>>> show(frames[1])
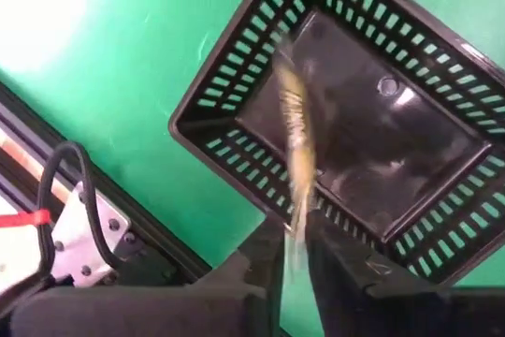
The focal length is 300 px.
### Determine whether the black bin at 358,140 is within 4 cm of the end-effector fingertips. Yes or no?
No.

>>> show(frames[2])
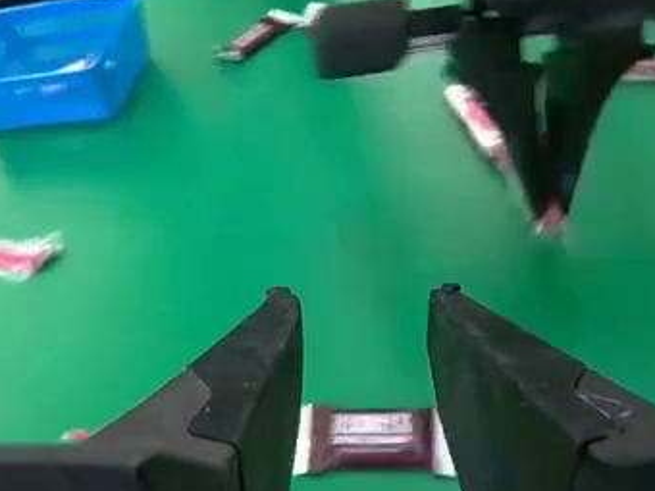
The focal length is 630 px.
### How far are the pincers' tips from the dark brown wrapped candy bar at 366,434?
Approx. 17.8 cm.

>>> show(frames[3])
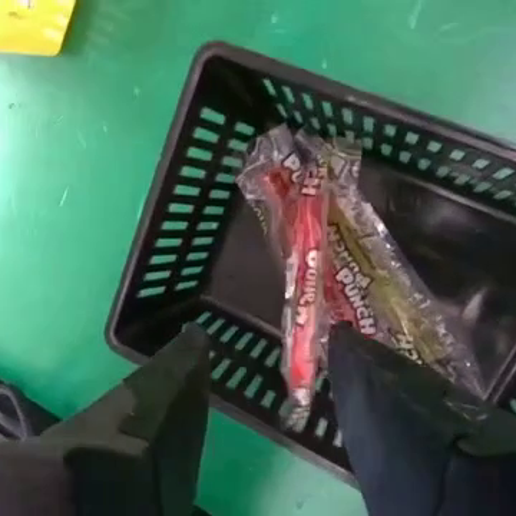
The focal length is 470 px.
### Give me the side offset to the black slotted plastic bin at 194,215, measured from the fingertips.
2.3 cm to the left.

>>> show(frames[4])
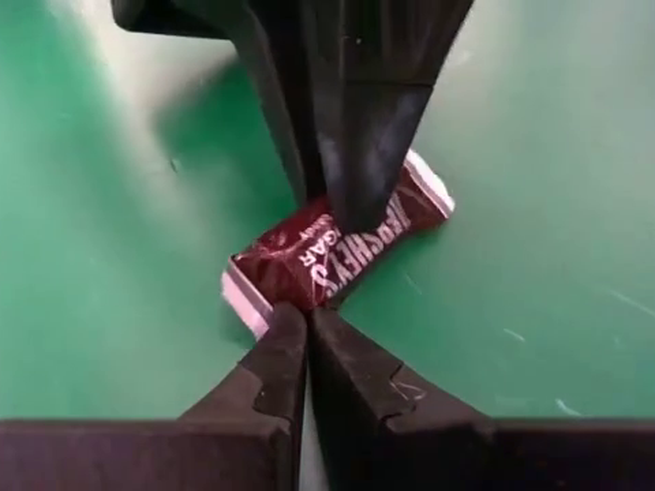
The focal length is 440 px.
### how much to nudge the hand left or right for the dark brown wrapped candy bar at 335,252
0.6 cm to the right.

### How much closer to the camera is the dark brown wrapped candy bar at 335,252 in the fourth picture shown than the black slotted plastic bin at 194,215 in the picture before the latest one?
6.8 cm.

